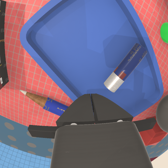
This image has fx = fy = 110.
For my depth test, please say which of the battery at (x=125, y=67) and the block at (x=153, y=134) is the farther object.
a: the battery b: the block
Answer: b
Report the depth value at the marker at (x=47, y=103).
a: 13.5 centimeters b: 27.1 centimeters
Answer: a
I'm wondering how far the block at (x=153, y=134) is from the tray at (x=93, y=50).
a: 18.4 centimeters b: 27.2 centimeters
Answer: a
